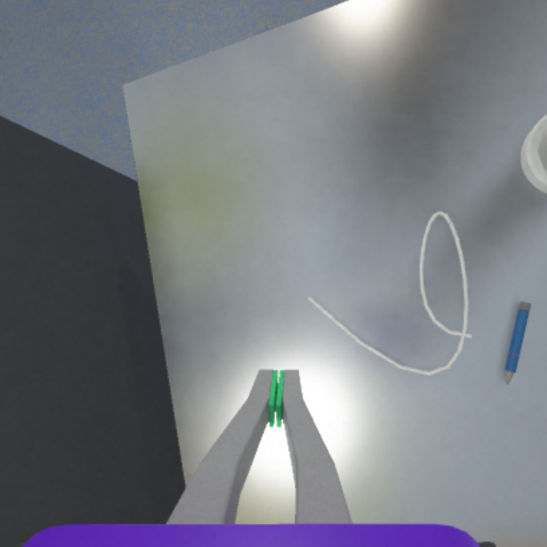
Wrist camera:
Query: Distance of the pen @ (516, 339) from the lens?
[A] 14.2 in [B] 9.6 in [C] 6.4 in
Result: A
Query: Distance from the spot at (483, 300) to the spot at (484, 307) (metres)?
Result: 0.007 m.
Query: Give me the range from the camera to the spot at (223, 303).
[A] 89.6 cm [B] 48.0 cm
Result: B
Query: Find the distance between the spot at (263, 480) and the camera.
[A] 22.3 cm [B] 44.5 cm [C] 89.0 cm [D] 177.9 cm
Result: B
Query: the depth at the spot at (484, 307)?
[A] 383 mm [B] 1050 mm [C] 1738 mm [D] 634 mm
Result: A
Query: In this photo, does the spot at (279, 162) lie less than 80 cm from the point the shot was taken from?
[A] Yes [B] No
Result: A
